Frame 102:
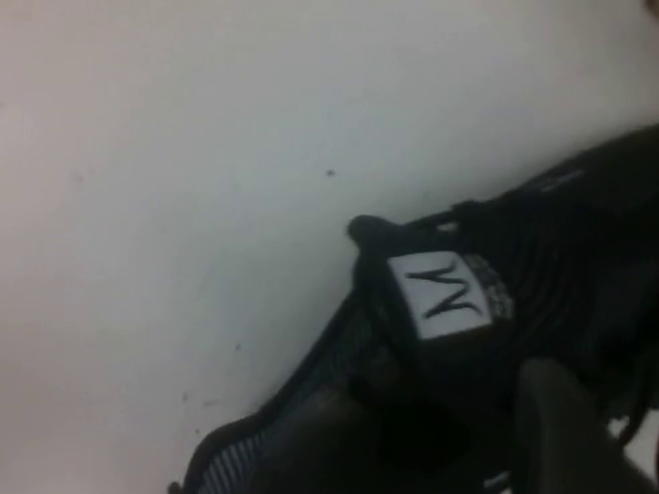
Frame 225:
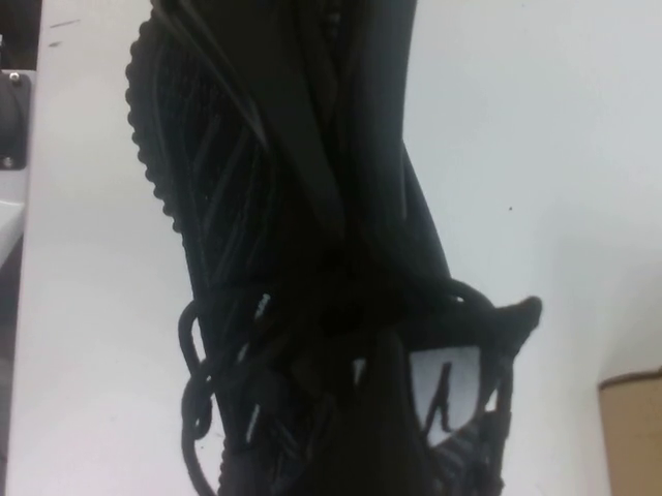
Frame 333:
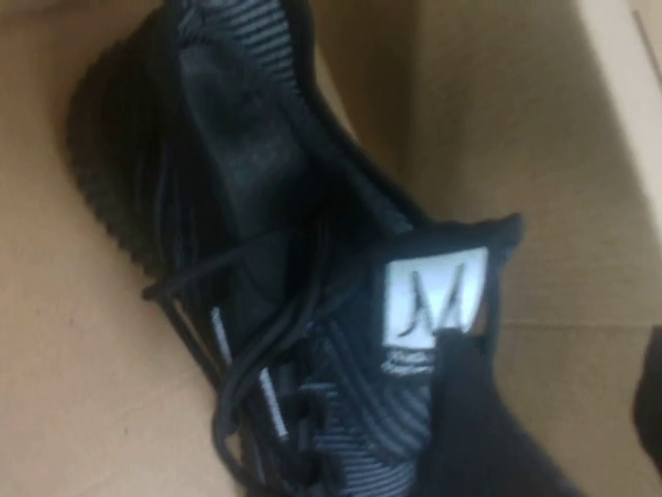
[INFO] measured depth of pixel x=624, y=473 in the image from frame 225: 0.427 m
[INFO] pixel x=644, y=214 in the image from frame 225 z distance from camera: 0.526 m
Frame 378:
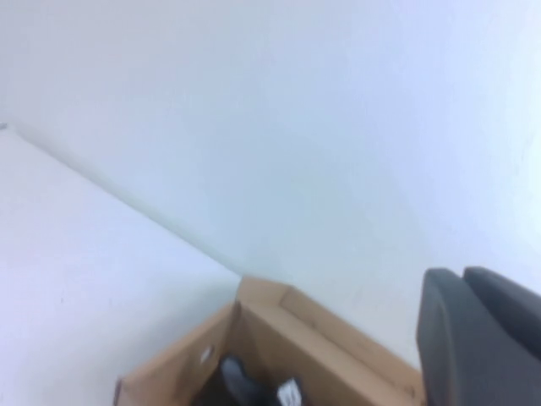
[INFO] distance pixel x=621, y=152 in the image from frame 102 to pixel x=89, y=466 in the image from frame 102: 0.270 m
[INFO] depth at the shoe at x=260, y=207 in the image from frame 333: 0.169 m
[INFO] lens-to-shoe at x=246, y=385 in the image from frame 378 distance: 0.644 m
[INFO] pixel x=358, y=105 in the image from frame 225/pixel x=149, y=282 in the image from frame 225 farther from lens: Pixel x=149, y=282 in the image from frame 225
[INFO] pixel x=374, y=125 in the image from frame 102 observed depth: 0.402 m
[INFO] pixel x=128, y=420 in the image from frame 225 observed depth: 0.413 m
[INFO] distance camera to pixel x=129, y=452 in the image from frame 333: 0.228 m
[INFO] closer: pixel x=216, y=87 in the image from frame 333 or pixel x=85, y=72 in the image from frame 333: Pixel x=216, y=87 in the image from frame 333
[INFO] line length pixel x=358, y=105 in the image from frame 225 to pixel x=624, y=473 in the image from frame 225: 0.396 m
